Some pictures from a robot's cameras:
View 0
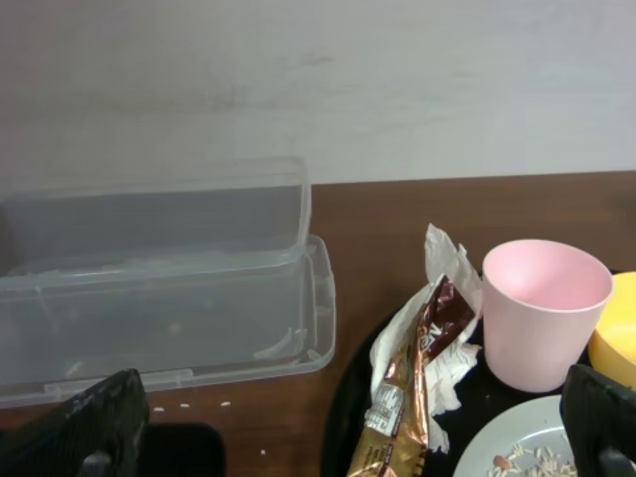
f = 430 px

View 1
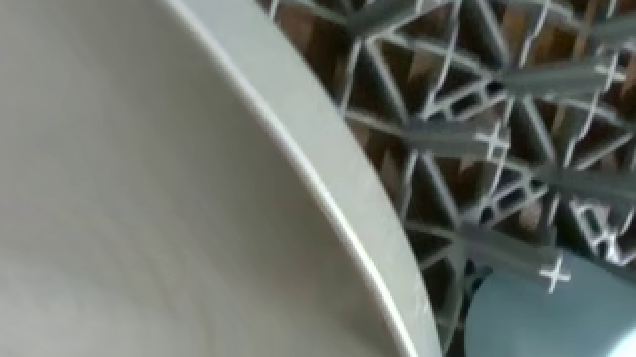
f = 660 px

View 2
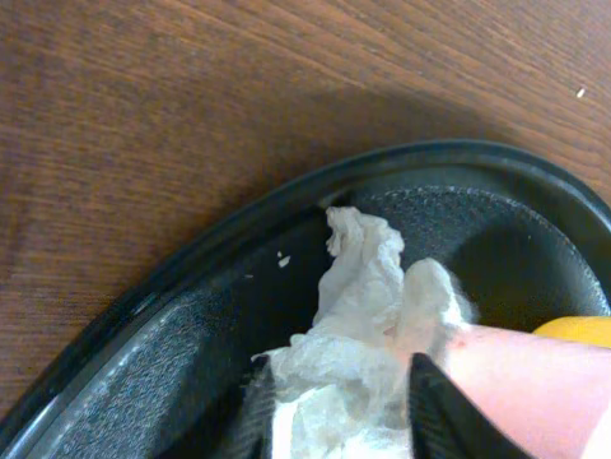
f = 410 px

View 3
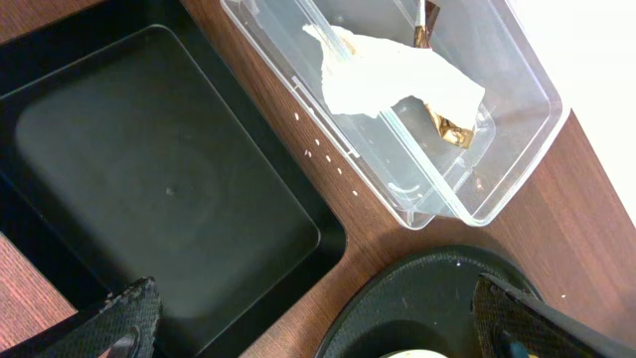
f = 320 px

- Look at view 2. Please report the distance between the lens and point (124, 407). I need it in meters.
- about 0.120m
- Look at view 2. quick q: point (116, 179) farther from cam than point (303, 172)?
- no
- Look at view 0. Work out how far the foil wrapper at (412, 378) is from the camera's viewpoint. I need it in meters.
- about 0.260m
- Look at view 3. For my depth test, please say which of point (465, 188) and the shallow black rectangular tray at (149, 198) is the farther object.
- point (465, 188)
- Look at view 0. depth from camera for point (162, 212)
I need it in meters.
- about 0.459m
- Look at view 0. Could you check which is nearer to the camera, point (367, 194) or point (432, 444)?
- point (432, 444)
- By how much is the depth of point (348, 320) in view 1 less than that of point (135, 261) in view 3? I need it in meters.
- 0.163m
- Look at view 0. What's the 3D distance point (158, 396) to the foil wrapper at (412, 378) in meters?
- about 0.183m
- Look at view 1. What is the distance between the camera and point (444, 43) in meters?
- about 0.289m
